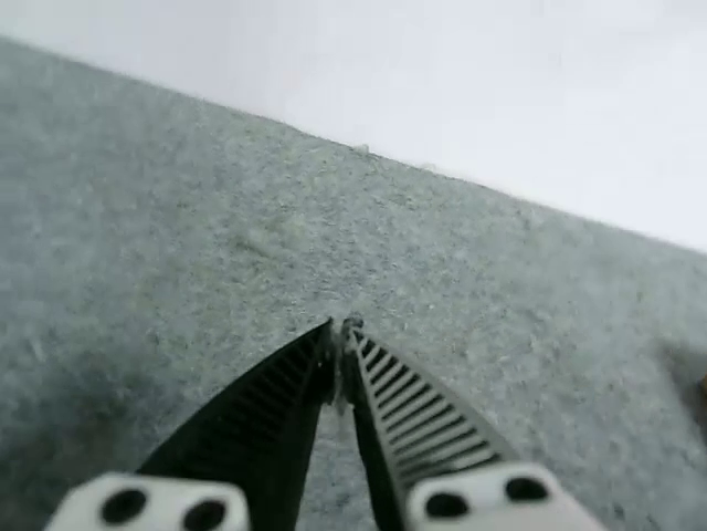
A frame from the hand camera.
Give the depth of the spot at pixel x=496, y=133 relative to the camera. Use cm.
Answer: 42.3 cm
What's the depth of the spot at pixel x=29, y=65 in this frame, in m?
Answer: 0.378 m
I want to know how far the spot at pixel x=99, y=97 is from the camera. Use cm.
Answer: 37.3 cm
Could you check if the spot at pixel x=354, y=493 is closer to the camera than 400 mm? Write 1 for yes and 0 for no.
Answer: 1
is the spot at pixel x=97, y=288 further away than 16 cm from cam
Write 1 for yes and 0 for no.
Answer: 1
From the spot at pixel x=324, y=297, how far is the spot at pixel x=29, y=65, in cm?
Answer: 29.9 cm
